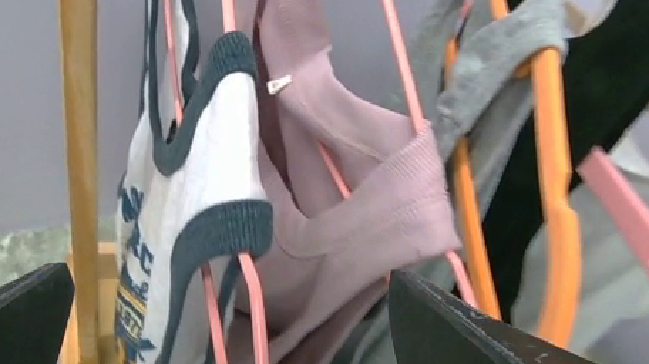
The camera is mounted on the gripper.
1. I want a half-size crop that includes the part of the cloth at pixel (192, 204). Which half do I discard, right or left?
Right
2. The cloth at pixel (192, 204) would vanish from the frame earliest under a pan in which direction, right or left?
Right
